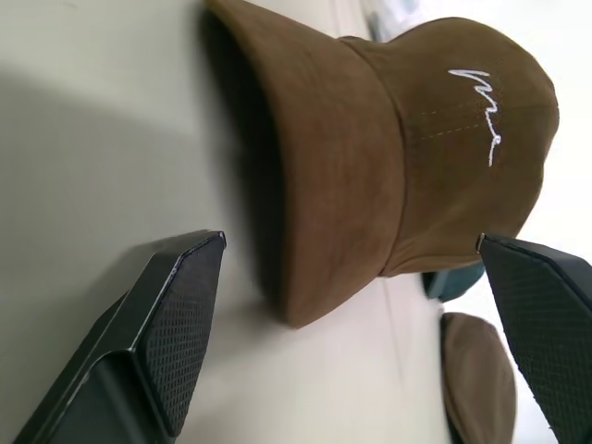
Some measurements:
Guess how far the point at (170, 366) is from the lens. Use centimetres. 6.6
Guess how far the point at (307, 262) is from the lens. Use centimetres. 11.3
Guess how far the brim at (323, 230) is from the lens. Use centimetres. 11.4
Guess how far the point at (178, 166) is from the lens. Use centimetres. 10.0
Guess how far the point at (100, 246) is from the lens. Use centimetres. 7.6
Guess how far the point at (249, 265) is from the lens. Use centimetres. 11.8
